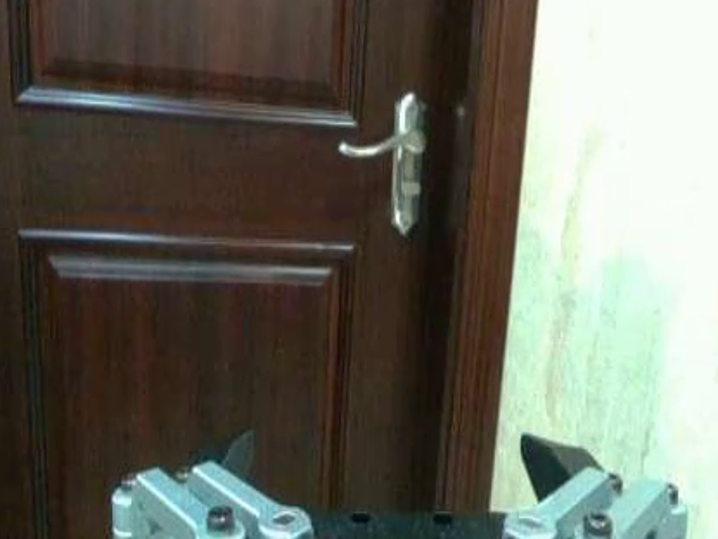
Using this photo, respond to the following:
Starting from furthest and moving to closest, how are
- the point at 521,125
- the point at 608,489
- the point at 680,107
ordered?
the point at 680,107, the point at 521,125, the point at 608,489

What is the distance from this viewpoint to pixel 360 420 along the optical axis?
2.947 feet

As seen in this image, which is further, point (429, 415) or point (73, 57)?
point (429, 415)

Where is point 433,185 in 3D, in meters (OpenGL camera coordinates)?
(0.110, 0.093, -0.833)

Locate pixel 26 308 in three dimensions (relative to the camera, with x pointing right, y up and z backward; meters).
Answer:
(-0.466, -0.041, -0.790)

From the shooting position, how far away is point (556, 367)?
0.820 m

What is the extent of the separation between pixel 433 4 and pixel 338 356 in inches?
16.31

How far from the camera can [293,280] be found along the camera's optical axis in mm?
840

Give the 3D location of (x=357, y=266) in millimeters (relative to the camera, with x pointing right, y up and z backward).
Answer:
(-2, 3, -850)

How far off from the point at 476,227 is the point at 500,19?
19.7 cm

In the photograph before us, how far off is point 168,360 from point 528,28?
0.606m

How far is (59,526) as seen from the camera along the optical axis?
85.9cm

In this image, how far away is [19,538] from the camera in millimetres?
851

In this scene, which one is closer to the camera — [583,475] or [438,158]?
[583,475]

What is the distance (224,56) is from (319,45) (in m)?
0.131

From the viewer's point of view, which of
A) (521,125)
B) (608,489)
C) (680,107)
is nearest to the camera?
(608,489)

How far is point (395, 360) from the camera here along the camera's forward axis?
2.908ft

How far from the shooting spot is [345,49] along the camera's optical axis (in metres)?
0.792

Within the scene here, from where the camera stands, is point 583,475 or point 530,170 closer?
point 583,475

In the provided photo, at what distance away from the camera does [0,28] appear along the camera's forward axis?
723 mm

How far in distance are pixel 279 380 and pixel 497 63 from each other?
466 millimetres

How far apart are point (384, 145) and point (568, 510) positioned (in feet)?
2.200

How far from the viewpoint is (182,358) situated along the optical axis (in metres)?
0.837
